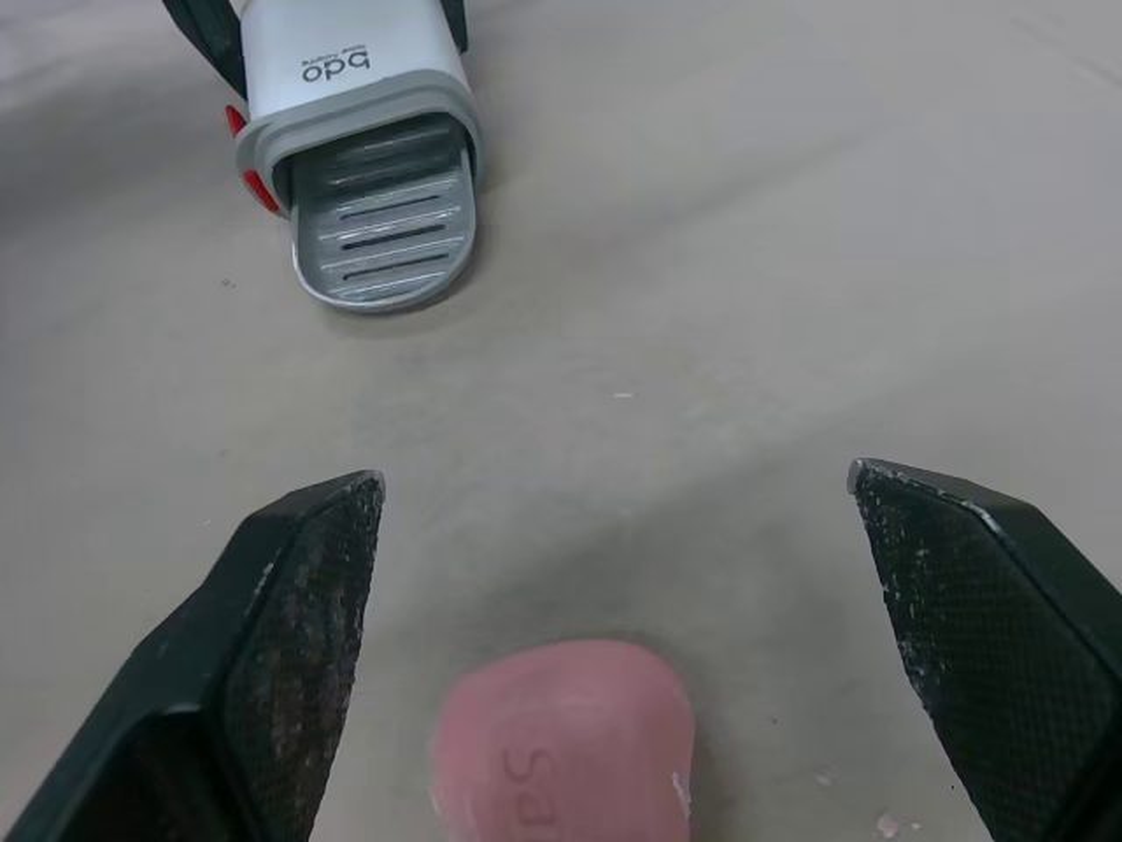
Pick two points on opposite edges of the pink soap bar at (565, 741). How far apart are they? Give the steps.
Physical size ≈ 4.3 cm
Opposite edges: (433, 741), (693, 741)
Apparent size = 693 − 433 = 260 px
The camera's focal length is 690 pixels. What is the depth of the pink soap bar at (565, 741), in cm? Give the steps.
Distance from the camera = focal length × physical size / apparent size = 690 × 4.3 / 260 = 11.4 cm
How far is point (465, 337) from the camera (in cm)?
18.5
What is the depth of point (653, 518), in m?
0.150
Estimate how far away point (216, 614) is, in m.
0.061
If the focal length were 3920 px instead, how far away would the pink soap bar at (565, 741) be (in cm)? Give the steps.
Distance from the camera = focal length × physical size / apparent size = 3920 × 4.3 / 260 = 64.8 cm
